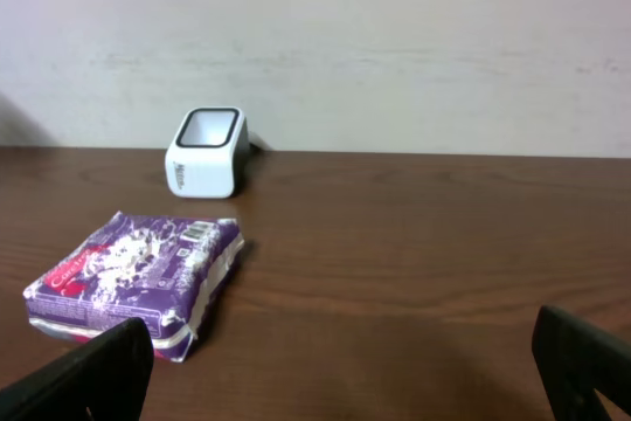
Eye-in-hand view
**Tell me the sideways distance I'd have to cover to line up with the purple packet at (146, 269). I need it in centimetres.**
left 14.2

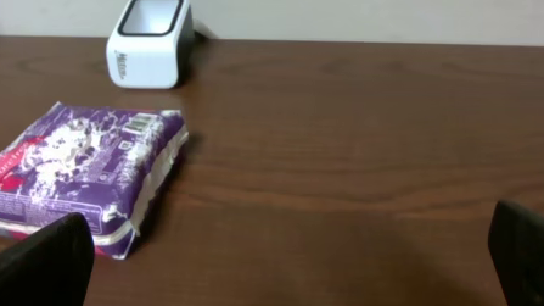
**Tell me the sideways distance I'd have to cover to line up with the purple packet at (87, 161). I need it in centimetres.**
left 14.2

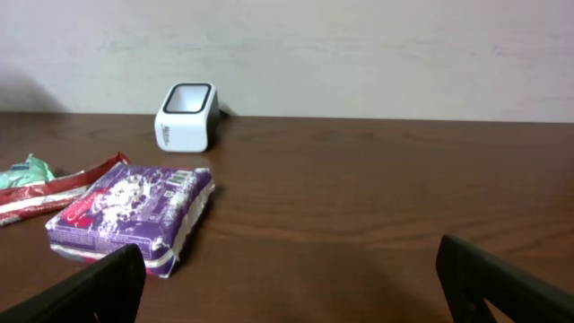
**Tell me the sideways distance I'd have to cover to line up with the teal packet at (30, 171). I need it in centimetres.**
left 33.3

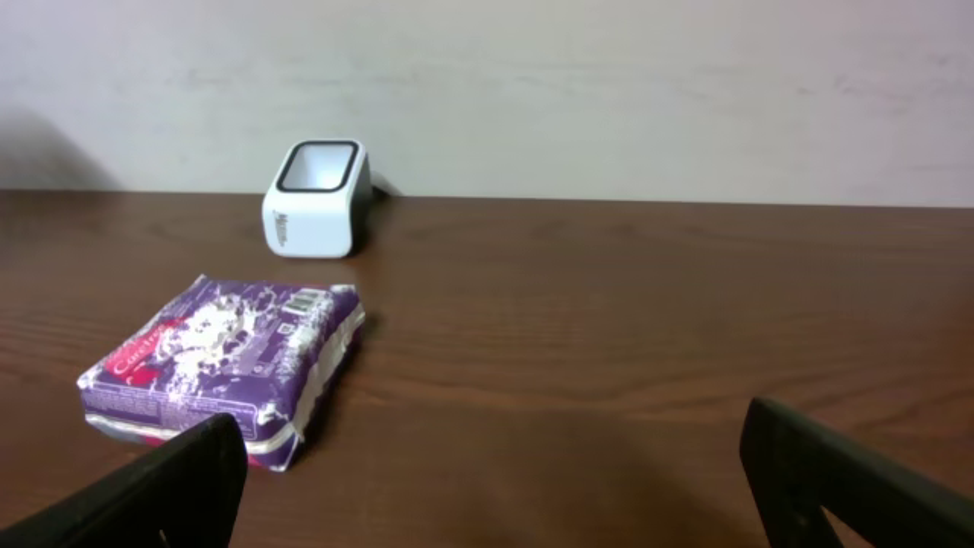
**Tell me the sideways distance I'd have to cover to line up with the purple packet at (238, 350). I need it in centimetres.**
left 14.2

